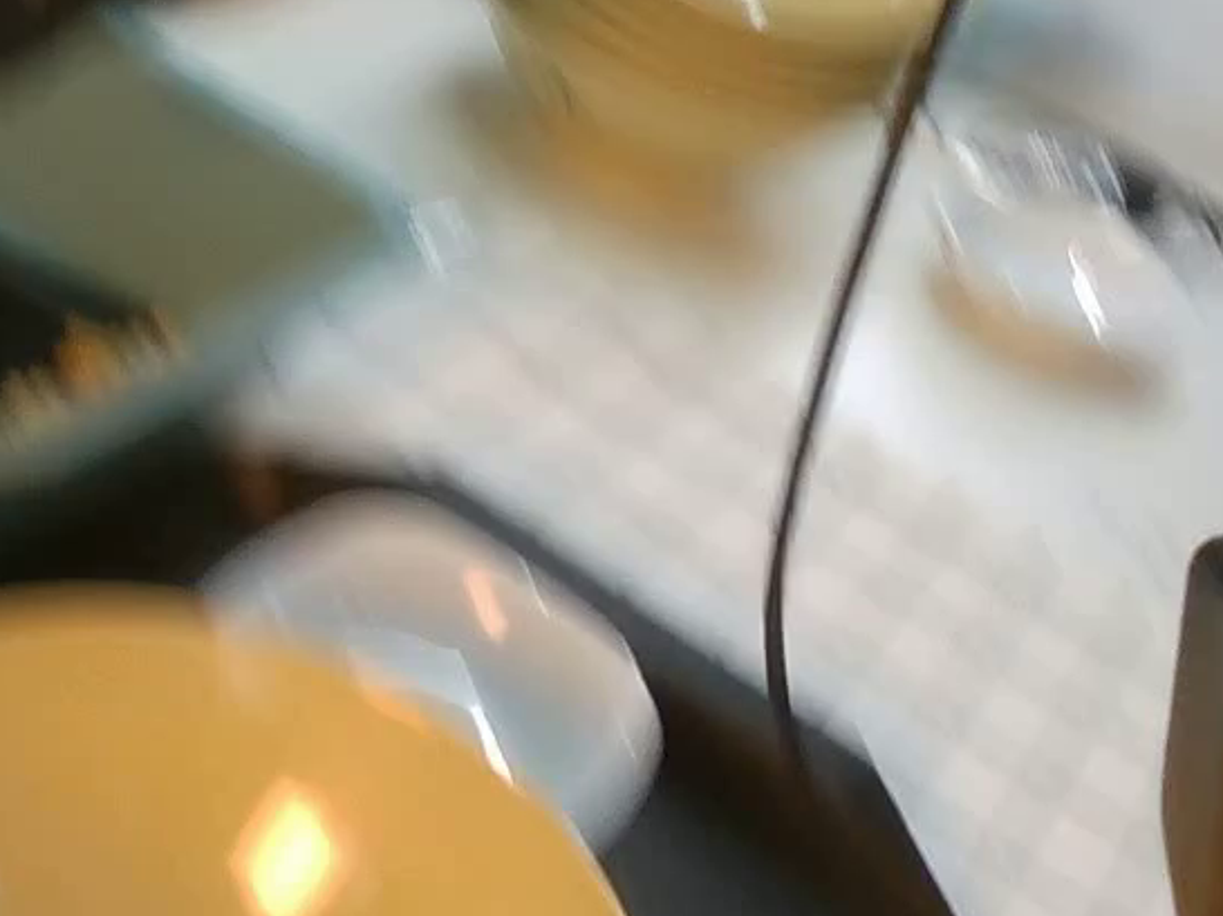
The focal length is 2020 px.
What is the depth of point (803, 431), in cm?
80.5
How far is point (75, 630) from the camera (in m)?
0.485
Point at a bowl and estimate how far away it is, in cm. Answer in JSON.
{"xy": [375, 576], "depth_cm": 64.0}
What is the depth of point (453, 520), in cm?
68.4
